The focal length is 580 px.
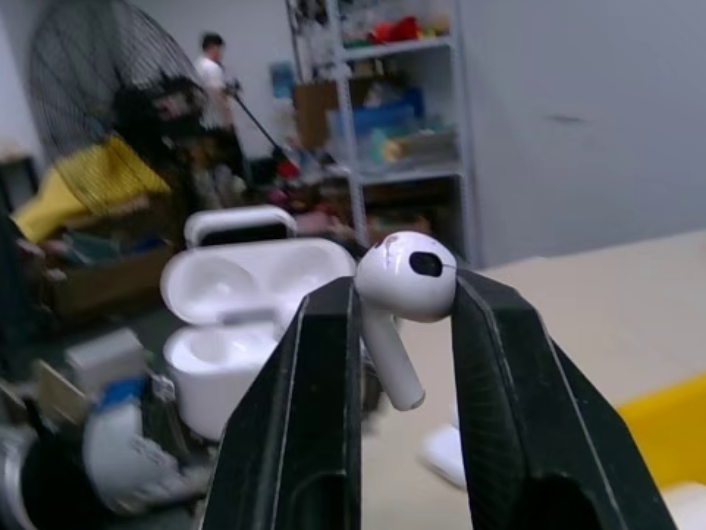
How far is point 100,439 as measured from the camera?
0.306 meters

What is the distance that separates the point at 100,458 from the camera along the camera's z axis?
304 mm

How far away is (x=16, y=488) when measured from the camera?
0.302 meters

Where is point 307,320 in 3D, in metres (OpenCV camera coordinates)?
(-0.006, 0.007, 0.076)

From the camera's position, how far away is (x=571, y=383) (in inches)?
2.65

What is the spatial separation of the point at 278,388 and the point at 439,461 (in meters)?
0.363

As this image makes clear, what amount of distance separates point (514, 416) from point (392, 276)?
0.035 metres

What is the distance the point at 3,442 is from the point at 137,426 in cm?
8.6

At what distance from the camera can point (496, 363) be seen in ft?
0.229

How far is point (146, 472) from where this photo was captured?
0.301m

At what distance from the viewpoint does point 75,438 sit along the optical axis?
31.4 cm

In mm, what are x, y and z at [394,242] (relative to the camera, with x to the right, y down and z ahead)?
(7, -4, 98)

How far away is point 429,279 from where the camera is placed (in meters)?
0.093

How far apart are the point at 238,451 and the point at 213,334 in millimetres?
171

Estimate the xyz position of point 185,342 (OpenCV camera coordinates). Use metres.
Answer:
(-0.064, 0.030, 0.225)

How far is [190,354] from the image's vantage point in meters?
0.221
